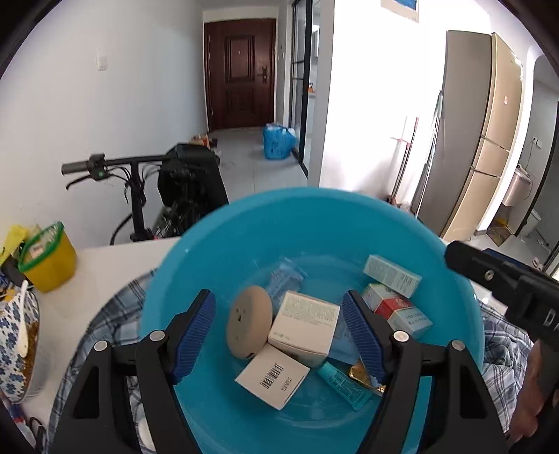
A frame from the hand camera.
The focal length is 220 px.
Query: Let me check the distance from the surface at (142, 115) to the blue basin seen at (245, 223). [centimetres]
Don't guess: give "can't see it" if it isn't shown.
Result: 153.9
